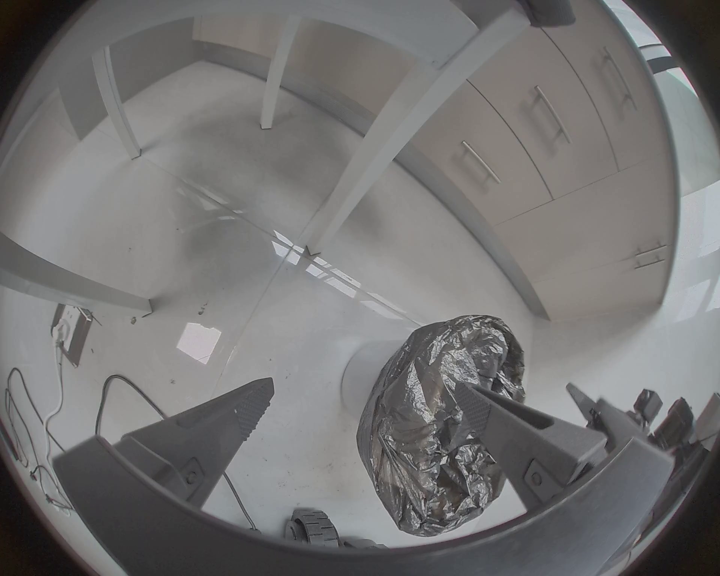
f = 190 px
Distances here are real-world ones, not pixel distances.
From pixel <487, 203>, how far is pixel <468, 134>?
0.223 m
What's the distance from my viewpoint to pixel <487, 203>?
0.502 m
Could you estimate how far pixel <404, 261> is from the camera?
0.491 m
